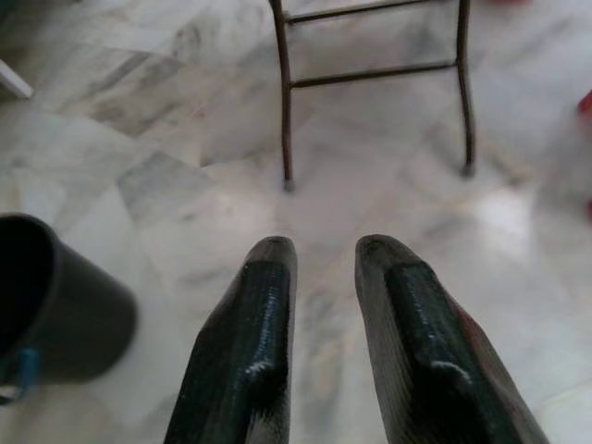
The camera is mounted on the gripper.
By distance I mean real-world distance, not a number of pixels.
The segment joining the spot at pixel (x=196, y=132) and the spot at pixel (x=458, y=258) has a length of 73 centimeters.
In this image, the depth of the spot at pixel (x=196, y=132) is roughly 102 centimeters.
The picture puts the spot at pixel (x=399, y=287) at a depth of 7 centimeters.
